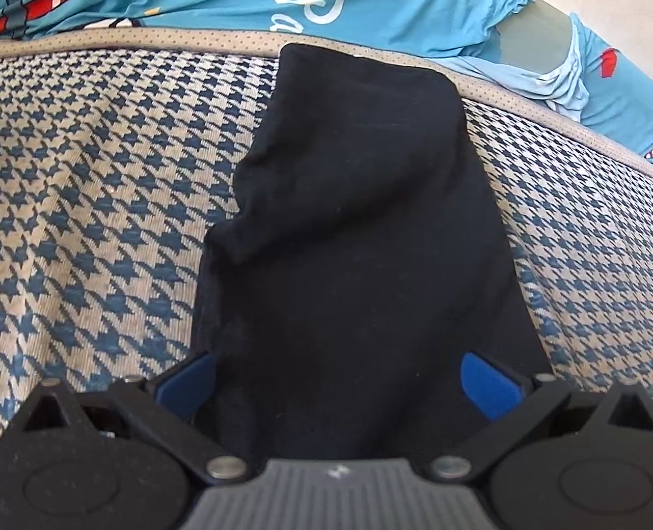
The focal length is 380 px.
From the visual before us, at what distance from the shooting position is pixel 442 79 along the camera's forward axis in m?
0.345

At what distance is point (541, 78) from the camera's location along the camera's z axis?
0.431 meters

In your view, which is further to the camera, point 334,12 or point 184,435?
point 334,12

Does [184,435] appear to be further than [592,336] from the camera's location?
No

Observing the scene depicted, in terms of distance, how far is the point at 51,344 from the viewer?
0.145m

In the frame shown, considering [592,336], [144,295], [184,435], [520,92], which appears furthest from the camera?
[520,92]

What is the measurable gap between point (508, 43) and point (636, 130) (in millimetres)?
362

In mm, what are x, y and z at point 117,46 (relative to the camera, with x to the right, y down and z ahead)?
(-225, -233, 311)

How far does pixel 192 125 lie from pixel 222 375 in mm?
197

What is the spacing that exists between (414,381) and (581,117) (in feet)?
1.842

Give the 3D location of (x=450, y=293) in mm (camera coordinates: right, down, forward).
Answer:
(75, 17, 223)

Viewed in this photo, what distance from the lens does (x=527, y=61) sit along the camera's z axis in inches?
16.72

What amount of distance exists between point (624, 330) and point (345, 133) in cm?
29.7

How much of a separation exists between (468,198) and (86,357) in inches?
10.99

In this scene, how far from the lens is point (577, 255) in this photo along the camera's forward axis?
0.995 ft

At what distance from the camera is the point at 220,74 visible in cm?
31.5

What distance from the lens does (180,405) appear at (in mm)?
106

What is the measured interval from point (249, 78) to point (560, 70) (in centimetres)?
44.3

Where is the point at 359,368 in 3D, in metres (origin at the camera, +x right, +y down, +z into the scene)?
(0.016, 0.051, 0.182)

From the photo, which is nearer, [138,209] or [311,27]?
[138,209]

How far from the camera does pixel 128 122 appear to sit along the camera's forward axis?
25.2cm

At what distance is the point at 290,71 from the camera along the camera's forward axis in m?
0.268

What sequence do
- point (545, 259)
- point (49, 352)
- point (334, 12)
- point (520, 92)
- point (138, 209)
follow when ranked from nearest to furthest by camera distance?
1. point (49, 352)
2. point (138, 209)
3. point (545, 259)
4. point (334, 12)
5. point (520, 92)
